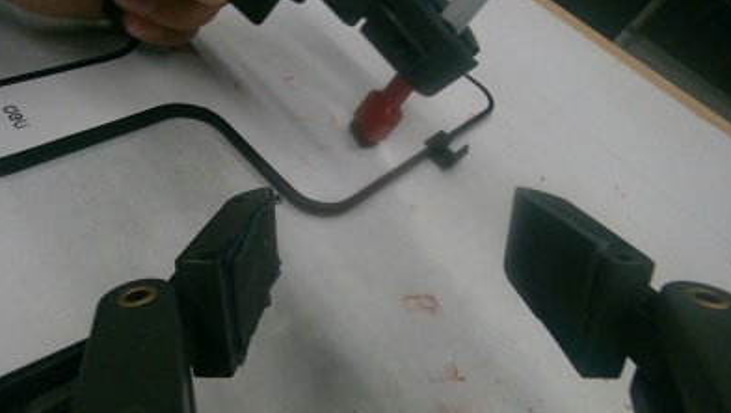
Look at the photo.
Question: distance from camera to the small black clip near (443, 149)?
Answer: 0.206m.

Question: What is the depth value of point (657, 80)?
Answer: 0.416m.

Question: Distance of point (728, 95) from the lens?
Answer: 1.289m.

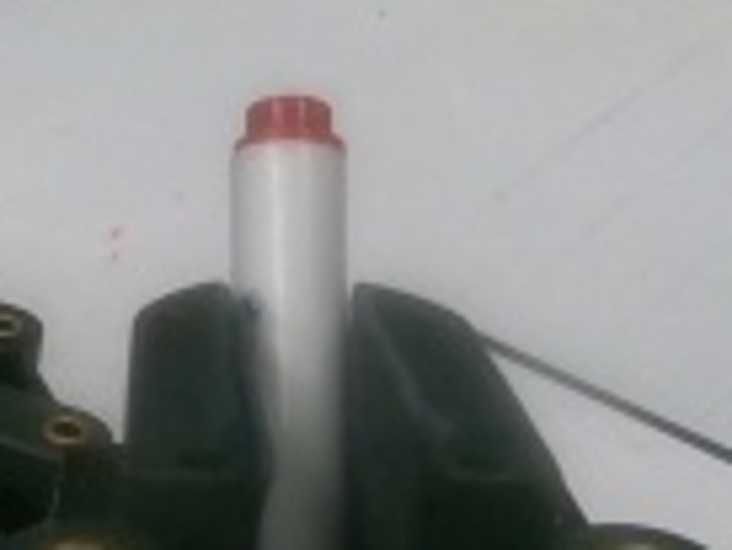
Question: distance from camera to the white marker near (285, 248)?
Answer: 0.102m.

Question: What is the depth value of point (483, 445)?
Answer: 0.081m.

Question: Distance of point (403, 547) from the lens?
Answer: 0.083m.

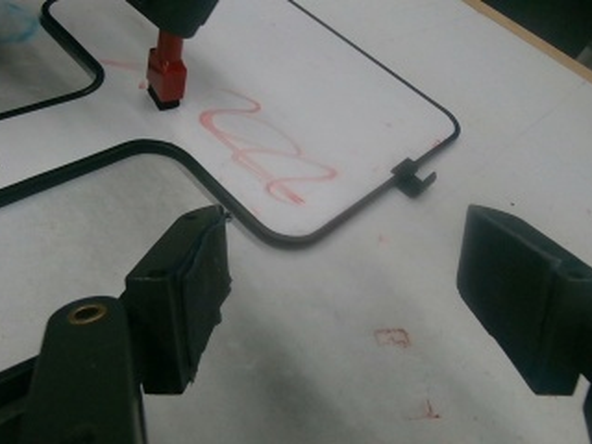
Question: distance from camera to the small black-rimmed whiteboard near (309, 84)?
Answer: 0.233m.

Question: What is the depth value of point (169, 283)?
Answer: 0.068m.

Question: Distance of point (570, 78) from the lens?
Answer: 0.344m.

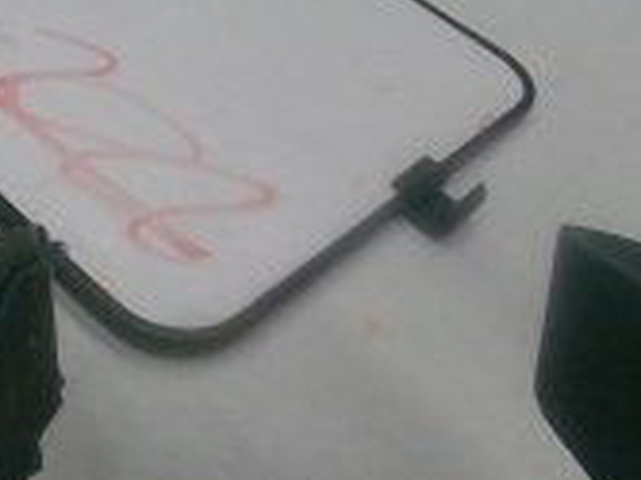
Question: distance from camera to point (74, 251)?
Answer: 0.165m.

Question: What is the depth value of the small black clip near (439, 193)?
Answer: 0.208m.

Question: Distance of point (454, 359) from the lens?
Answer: 0.181m.

